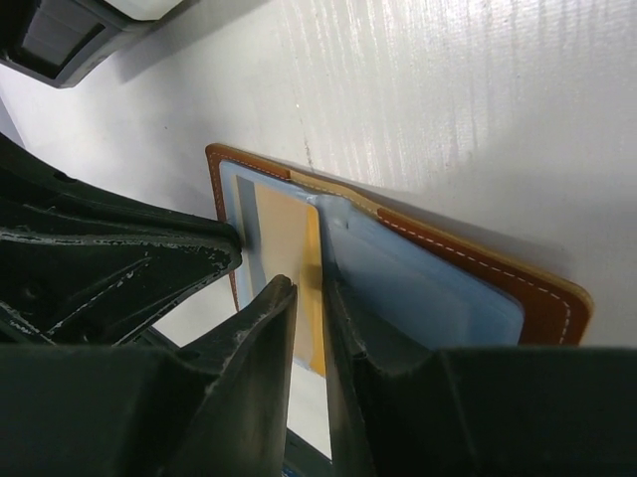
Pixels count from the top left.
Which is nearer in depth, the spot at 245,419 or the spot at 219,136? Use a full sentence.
The spot at 245,419 and the spot at 219,136 differ in depth, and the closer of them is the spot at 245,419.
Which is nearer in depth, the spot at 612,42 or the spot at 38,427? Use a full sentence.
The spot at 612,42 and the spot at 38,427 differ in depth, and the closer of them is the spot at 38,427.
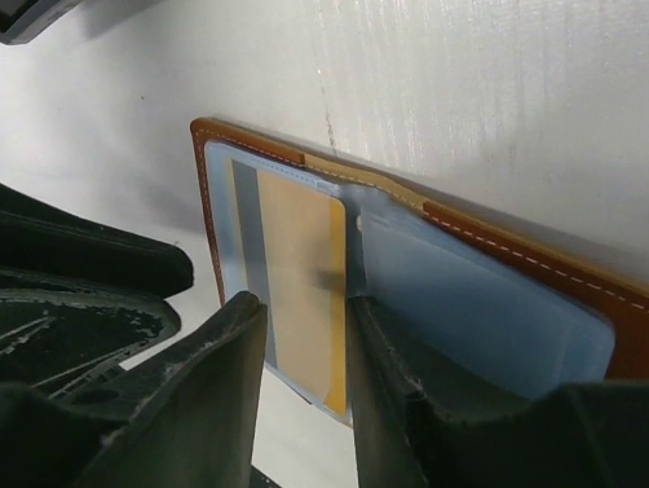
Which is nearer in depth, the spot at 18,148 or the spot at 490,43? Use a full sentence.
The spot at 18,148 and the spot at 490,43 differ in depth, and the closer of them is the spot at 490,43.
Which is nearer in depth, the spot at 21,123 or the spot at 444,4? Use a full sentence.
The spot at 21,123 and the spot at 444,4 differ in depth, and the closer of them is the spot at 444,4.
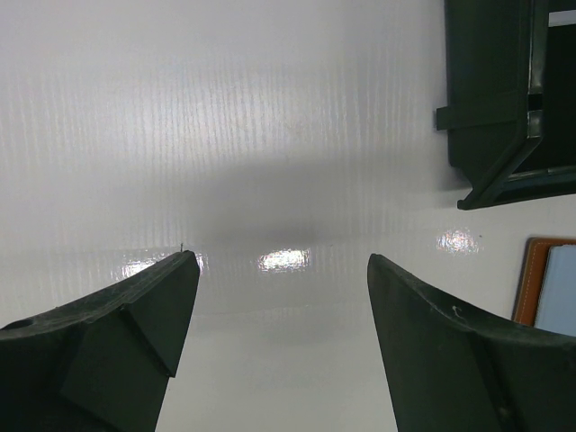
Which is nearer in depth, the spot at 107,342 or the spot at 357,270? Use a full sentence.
The spot at 107,342 and the spot at 357,270 differ in depth, and the closer of them is the spot at 107,342.
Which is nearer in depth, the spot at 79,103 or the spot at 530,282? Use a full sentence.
The spot at 79,103 and the spot at 530,282 differ in depth, and the closer of them is the spot at 79,103.
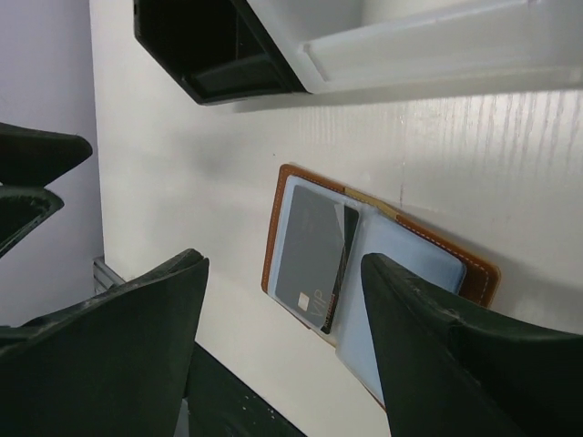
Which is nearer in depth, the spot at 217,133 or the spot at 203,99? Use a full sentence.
The spot at 217,133 and the spot at 203,99 differ in depth, and the closer of them is the spot at 203,99.
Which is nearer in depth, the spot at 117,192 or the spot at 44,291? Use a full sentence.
The spot at 117,192 and the spot at 44,291 differ in depth, and the closer of them is the spot at 117,192.
